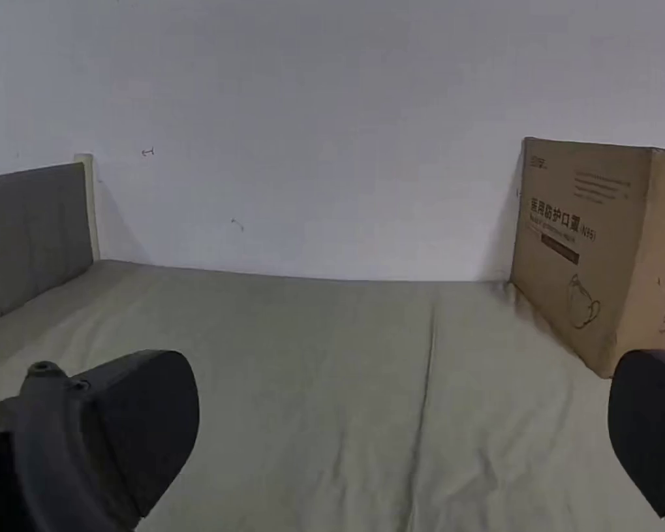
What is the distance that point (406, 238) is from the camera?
116.6cm

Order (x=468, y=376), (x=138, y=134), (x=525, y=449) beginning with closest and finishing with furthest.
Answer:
(x=525, y=449) → (x=468, y=376) → (x=138, y=134)

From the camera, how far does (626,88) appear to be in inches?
34.56

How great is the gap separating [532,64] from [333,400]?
3.589ft

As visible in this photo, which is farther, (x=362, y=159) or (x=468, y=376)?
(x=362, y=159)

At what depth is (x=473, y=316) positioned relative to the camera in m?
0.958

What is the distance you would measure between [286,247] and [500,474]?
0.911 metres

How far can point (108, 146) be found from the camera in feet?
3.741

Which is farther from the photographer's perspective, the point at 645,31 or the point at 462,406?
the point at 645,31

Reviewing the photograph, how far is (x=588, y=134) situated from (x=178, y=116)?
1364mm

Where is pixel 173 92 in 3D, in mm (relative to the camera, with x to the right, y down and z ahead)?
(-543, -529, 1061)

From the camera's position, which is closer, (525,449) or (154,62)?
(525,449)

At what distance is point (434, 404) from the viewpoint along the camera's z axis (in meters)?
0.637

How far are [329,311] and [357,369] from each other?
0.875 feet

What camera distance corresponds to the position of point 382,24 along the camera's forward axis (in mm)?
936

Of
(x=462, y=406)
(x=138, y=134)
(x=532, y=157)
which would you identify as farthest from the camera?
(x=138, y=134)

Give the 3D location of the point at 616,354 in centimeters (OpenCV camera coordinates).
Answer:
(57.0, 22.0, 61.5)

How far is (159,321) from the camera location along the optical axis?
89.2 cm

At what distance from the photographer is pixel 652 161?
474 mm

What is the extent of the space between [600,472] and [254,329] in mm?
764

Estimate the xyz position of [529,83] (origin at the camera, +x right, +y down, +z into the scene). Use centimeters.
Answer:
(61.2, -55.8, 94.2)

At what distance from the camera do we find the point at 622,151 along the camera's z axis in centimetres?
55.7

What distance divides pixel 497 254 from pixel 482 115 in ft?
1.541
